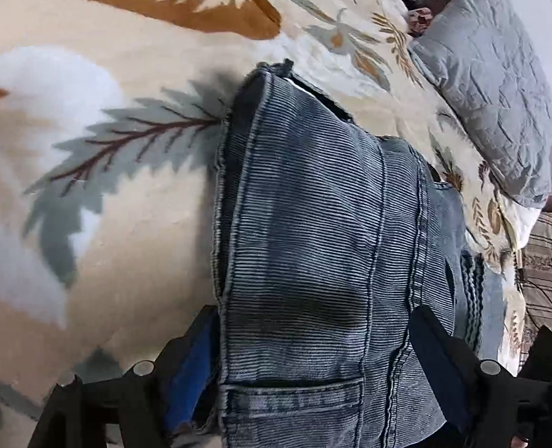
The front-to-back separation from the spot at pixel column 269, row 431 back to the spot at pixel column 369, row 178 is four centimetres.
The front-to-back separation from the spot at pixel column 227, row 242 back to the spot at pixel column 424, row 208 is five centimetres.
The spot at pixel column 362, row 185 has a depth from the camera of fourteen centimetres.
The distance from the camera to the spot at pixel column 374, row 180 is fourteen centimetres.
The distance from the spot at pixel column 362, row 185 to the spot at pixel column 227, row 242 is seven centimetres.
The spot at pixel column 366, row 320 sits thirteen centimetres from the camera.
